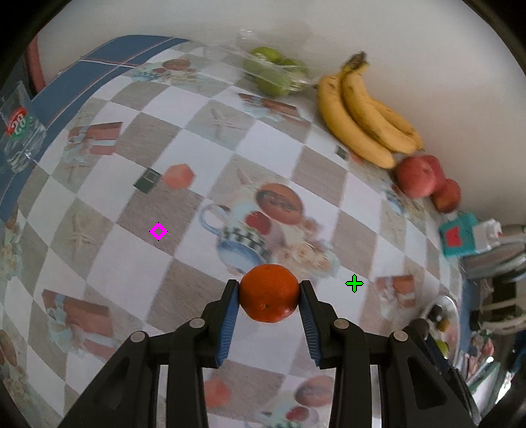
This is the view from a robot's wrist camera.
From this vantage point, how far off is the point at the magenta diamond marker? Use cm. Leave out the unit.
15.7
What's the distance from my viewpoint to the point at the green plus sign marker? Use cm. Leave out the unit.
20.3
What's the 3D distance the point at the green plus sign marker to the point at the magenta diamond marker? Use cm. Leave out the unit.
20.4
